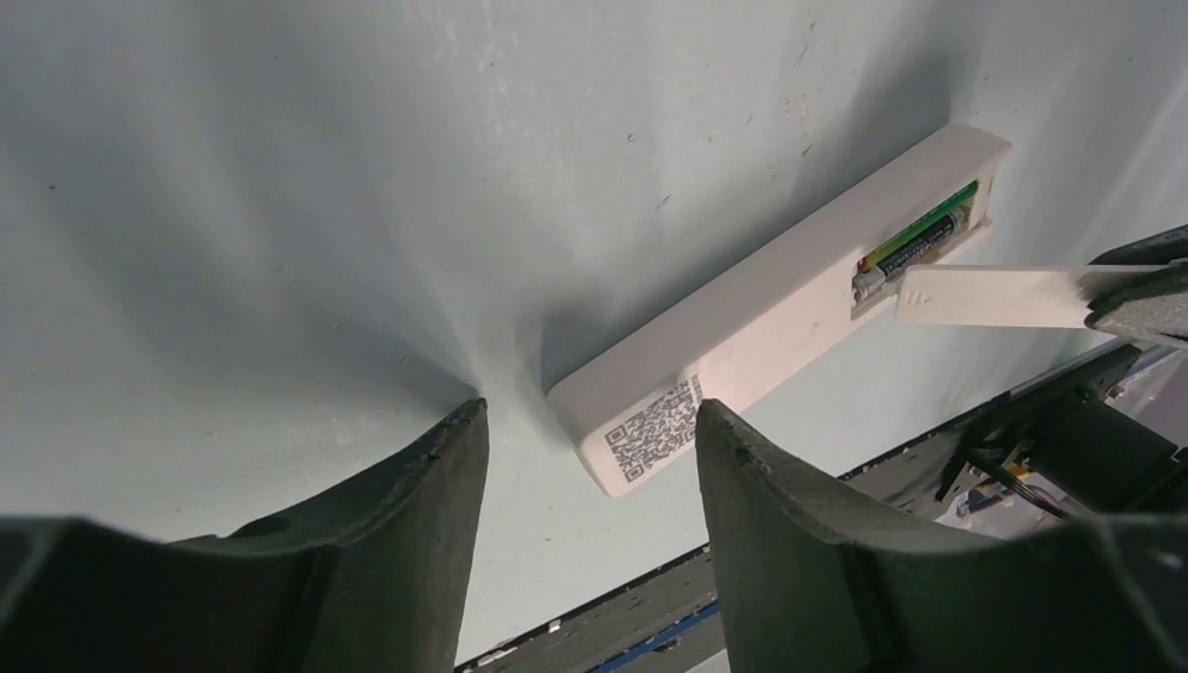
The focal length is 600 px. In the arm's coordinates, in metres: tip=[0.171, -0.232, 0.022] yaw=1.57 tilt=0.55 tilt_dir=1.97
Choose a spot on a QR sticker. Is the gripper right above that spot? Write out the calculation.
QR sticker: pixel (653, 433)
Where the gripper would land: (592, 414)
Gap right in the picture ≈ 0.015 m
Gap up in the picture ≈ -0.009 m
Picture right, in the arm's axes = (cos(yaw), sin(yaw)) = (cos(1.57), sin(1.57)) = (0.001, 1.000)
Picture up, in the arm's axes = (-sin(yaw), cos(yaw)) = (-1.000, 0.001)
Move = gap right × picture right + gap up × picture up = 0.015 × (0.001, 1.000) + (-0.009) × (-1.000, 0.001) = (0.009, 0.015) m
Goal = tip + move = (0.171, -0.232) + (0.009, 0.015) = (0.180, -0.217) m
Length of the move = √(0.009² + 0.015²) = 0.017 m
Lined up (within 0.02 m)? 0.017 < 0.02, so yes
